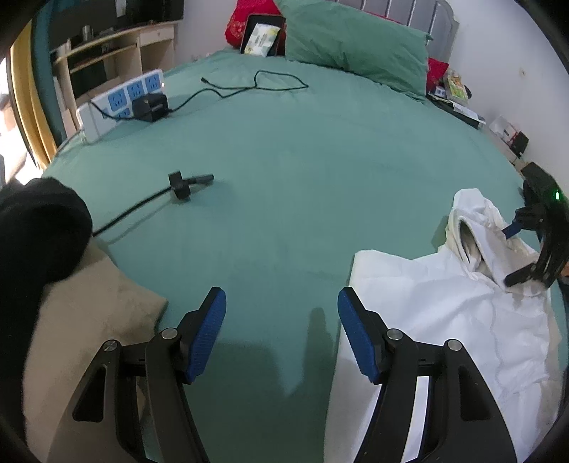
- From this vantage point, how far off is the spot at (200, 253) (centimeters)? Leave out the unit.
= 15.9
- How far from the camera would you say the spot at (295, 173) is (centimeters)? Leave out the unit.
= 22.8
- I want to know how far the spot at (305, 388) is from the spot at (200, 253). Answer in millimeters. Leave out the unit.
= 121
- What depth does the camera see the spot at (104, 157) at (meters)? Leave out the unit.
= 0.218
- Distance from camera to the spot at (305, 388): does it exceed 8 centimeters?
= yes
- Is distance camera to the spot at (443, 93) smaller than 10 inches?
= no
